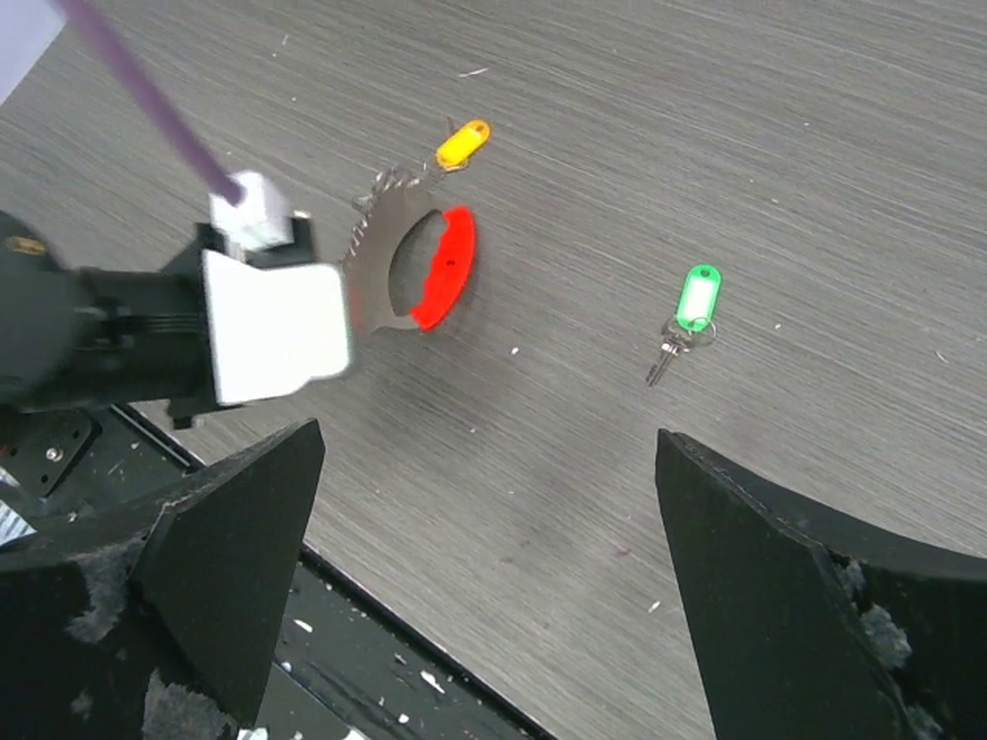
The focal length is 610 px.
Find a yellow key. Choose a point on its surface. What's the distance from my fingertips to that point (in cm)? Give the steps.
Where the fingertips would meet: at (484, 442), depth ~ 14.9 cm
Yellow key: at (454, 154), depth ~ 46.6 cm
Ahead = object depth - fingertip depth = 46.6 - 14.9 = 31.7 cm
Right of the fingertips ~ -3.0 cm
Down from the fingertips ~ -18.4 cm
Straight-line distance = sqrt(ahead**2 + right**2 + down**2) = sqrt(31.7**2 + (-3.0)**2 + (-18.4)**2) = 36.8 cm
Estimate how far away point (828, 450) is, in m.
0.365
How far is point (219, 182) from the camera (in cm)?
18.5
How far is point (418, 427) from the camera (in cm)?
41.9
